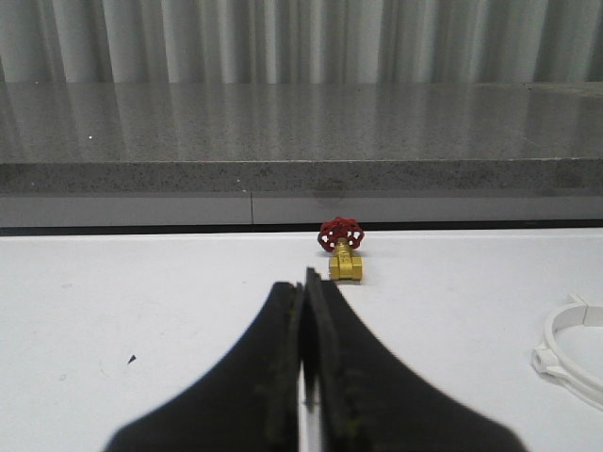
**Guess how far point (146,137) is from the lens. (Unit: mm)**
652

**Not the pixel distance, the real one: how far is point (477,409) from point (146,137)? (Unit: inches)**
20.8

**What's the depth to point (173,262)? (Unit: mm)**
526

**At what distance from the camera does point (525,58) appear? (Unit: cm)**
106.1

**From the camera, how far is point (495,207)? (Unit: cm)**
58.9

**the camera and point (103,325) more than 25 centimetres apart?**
yes

